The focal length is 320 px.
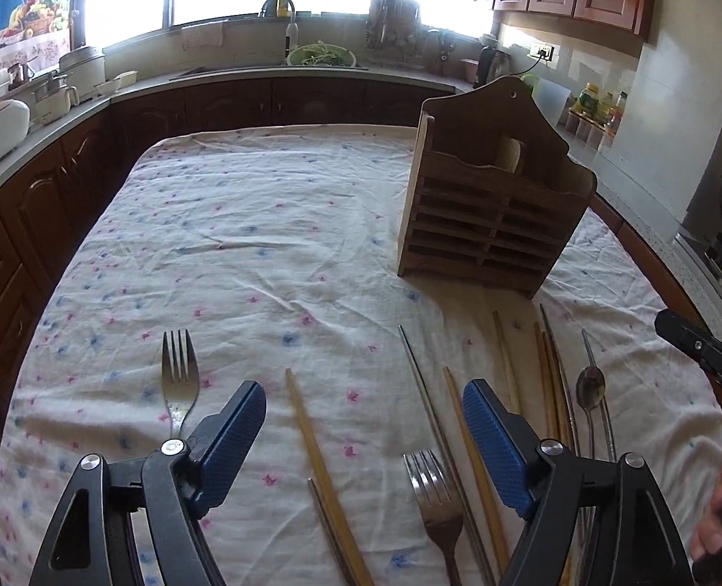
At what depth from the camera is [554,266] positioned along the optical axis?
327mm

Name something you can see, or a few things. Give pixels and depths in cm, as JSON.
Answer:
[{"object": "flowered tablecloth", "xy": [253, 251], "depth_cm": 28.1}, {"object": "wooden utensil holder", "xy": [490, 214], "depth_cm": 23.0}, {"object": "spoon", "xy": [589, 390], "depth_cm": 19.9}]

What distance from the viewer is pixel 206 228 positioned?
0.30 meters

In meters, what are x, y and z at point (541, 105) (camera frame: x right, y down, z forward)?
(0.613, -0.642, 0.818)

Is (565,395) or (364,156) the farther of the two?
(364,156)

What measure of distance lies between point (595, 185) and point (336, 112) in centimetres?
112.9

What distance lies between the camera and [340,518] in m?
0.14

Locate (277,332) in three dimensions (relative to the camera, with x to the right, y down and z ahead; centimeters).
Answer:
(-6.0, 2.8, 22.3)

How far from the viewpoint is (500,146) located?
22.9 cm

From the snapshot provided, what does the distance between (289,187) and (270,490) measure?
1.077ft

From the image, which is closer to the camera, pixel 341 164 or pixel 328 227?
pixel 328 227

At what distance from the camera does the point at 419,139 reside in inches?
8.95

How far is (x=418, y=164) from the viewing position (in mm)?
216

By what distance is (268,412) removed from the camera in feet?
0.59

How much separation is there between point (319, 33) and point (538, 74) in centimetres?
113.4

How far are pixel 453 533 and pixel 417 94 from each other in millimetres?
1327

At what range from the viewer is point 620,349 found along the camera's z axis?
0.25 metres

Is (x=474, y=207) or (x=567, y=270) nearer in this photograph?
(x=474, y=207)
